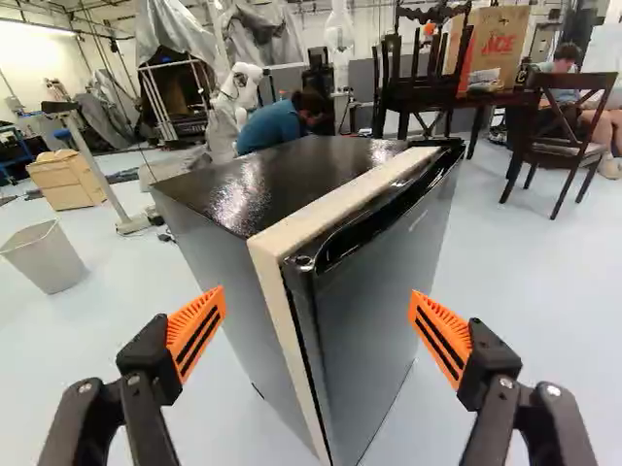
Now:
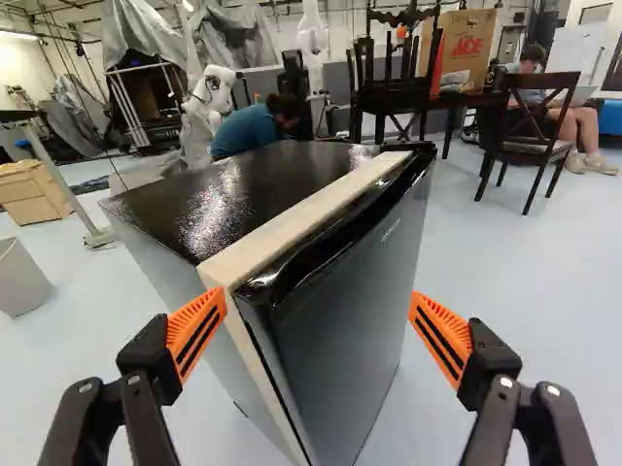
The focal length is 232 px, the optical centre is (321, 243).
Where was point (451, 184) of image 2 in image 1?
[475, 185]
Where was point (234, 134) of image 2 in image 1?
[259, 130]
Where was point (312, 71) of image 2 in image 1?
[337, 68]
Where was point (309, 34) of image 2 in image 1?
[336, 31]
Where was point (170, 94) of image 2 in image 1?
[200, 90]
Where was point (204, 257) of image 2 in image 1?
[252, 233]
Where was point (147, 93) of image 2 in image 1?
[176, 89]
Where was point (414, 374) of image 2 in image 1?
[428, 371]
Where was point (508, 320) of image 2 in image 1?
[529, 325]
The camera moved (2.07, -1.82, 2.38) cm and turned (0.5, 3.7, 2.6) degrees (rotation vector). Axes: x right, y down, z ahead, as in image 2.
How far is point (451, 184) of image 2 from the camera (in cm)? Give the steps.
Match in image 1: (475, 185)
Lens distortion: small
Without the rotation = (475, 185) rotated by (-0.5, -3.7, -2.6) degrees = (451, 183)
Shift in y = 183 − 184 = -1 px, too small to triangulate
Depth by eye ≈ 221.5 cm
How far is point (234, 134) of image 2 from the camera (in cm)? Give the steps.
Match in image 1: (259, 130)
Lens distortion: small
Without the rotation = (259, 130) rotated by (-0.5, -3.7, -2.6) degrees = (238, 134)
Shift in x = 238 − 234 = 4 px, too small to triangulate
Depth by eye ≈ 162.0 cm
